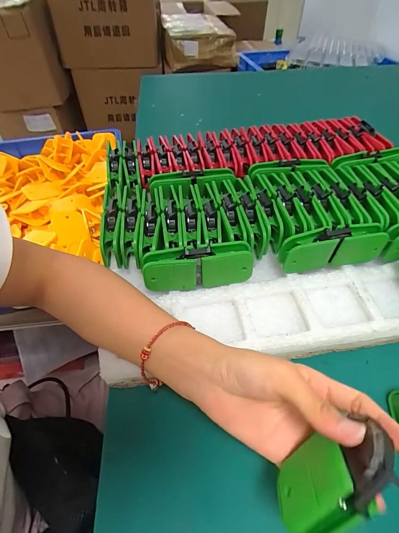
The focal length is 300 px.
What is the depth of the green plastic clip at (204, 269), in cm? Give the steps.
Edges: (142, 276), (254, 258)
Physical size ~ 12.2 cm
Size in the image = sqrt((254 - 142)**2 + (276 - 258)**2) = 113 px
Distance from the camera = focal length * physical size / size in the image = 300 * 12.2 / 113 = 32.4 cm
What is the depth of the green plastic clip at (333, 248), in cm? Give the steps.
Edges: (277, 256), (389, 239)
Physical size ~ 12.7 cm
Size in the image = sqrt((389 - 277)**2 + (256 - 239)**2) = 113 px
Distance from the camera = focal length * physical size / size in the image = 300 * 12.7 / 113 = 33.7 cm
